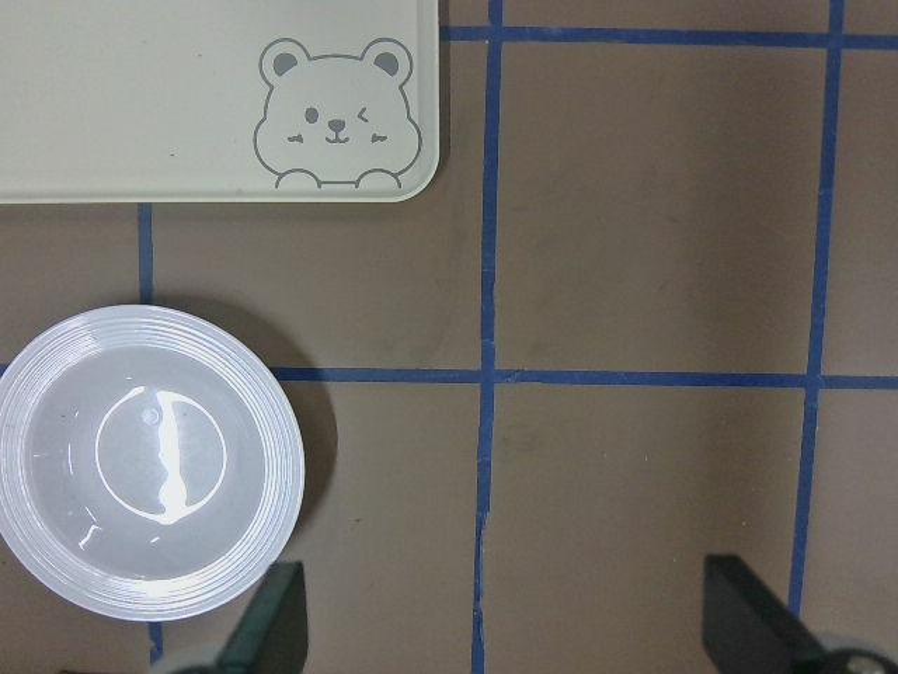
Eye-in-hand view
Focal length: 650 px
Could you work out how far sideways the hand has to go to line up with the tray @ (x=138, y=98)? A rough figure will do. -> About 9 inches left, I think.
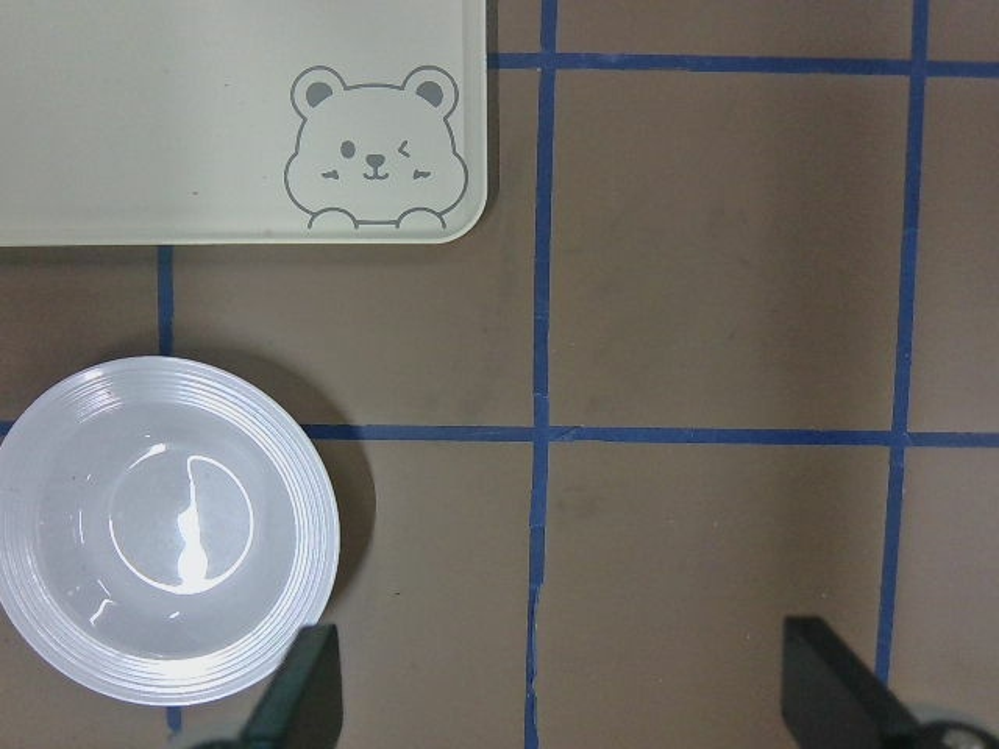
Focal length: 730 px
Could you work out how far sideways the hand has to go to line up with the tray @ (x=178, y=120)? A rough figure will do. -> About 9 inches left, I think.
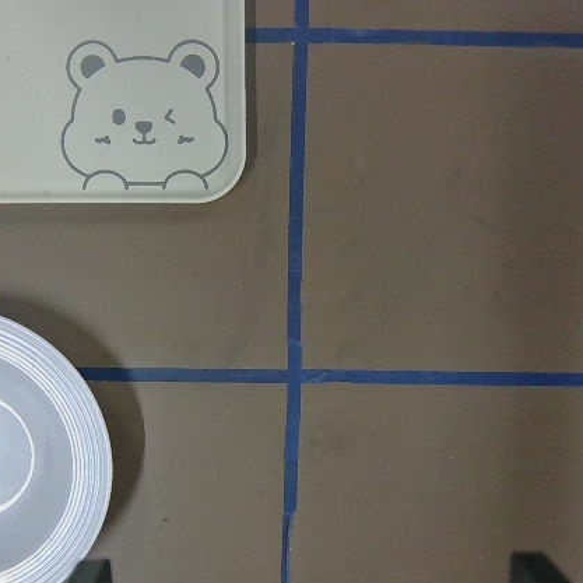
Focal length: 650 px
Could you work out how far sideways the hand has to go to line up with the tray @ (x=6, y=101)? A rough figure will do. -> About 7 inches left, I think.
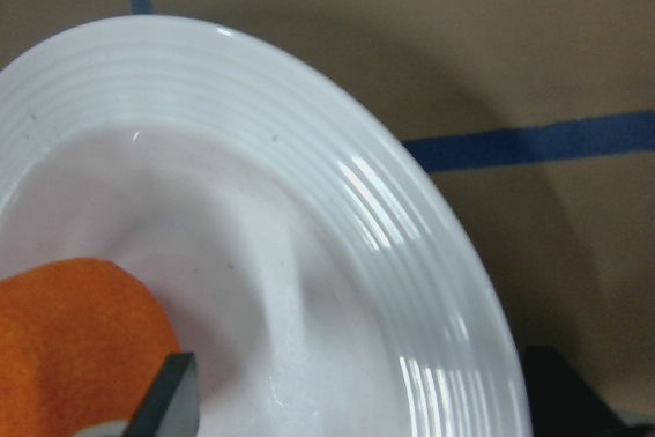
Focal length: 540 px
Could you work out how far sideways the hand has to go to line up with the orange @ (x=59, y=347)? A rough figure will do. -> About 3 inches left, I think.
